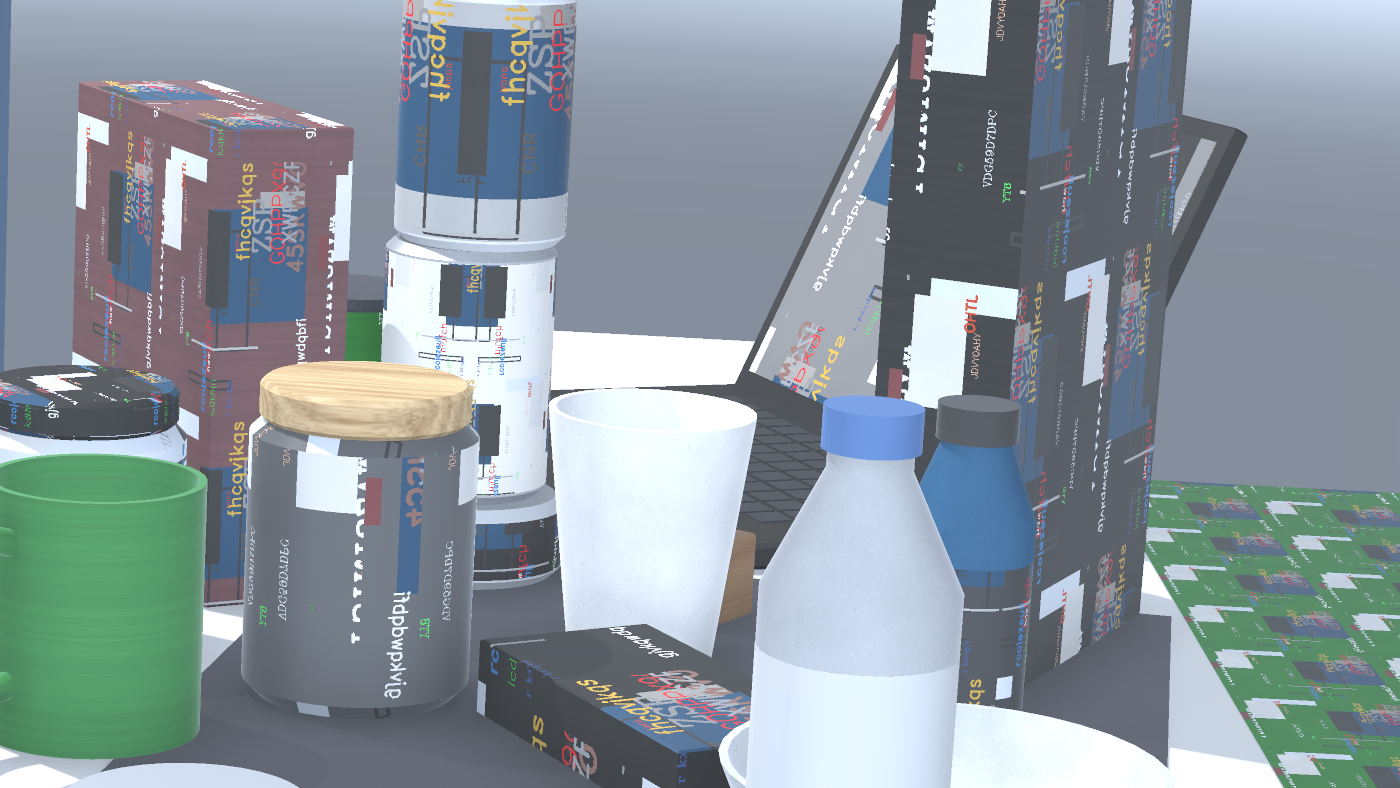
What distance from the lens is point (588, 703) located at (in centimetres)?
127.1

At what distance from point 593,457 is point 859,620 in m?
0.377

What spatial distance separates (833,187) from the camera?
6.364 feet

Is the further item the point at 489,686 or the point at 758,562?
the point at 758,562

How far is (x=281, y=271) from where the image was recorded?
4.788ft

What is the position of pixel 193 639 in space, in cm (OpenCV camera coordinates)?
(-18.3, 8.9, 128.6)

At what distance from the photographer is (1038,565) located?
1.420 m

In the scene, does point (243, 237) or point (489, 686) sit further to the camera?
point (243, 237)

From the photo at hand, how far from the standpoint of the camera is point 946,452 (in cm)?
127.7

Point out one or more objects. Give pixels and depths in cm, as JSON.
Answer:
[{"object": "cup", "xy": [648, 507], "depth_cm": 139.2}, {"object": "jar", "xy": [360, 539], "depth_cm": 131.2}]

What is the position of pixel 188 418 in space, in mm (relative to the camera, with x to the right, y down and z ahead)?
(-212, 10, 1477)

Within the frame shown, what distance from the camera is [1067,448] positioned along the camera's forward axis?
143.3 centimetres

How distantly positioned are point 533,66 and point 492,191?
55mm

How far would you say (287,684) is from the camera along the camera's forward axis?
1.329 metres

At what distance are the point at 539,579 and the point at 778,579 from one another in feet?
1.666

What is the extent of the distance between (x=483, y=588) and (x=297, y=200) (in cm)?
19.1

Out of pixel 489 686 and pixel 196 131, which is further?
pixel 196 131

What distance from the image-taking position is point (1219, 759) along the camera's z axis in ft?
4.425
